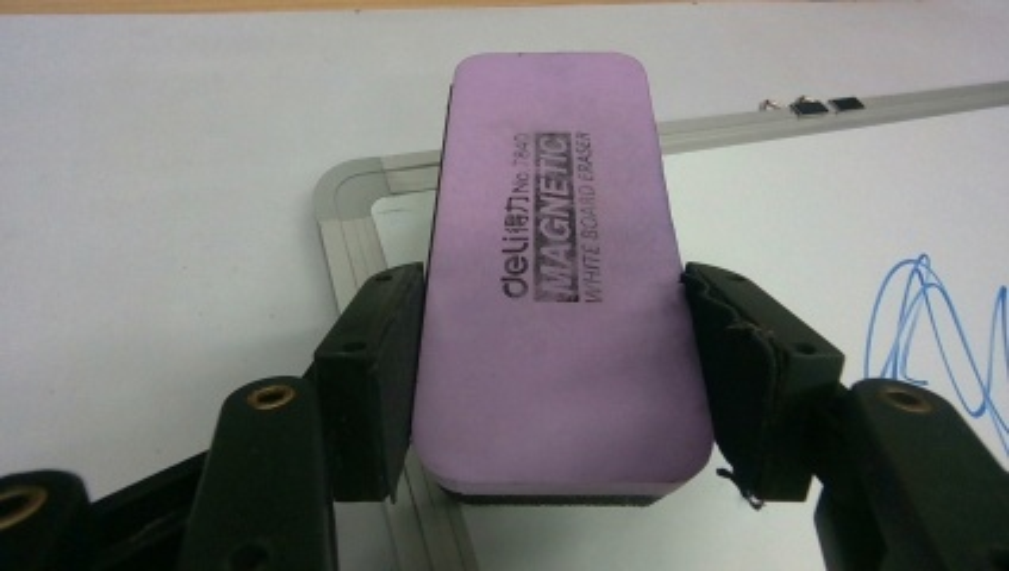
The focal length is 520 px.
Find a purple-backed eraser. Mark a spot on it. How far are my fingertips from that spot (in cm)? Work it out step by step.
Where the fingertips would meet: at (551, 315), depth ≈ 11.2 cm
Purple-backed eraser: at (562, 408), depth ≈ 8.0 cm
Forward = object depth - fingertip depth = 8.0 - 11.2 = -3.2 cm
Right of the fingertips ≈ -0.1 cm
Down from the fingertips ≈ 1.2 cm
Total distance = √(forward² + right² + down²) = √((-3.2)² + (-0.1)² + 1.2²) = 3.4 cm
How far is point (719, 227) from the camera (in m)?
0.192
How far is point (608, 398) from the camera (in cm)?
8.1
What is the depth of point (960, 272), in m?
0.203
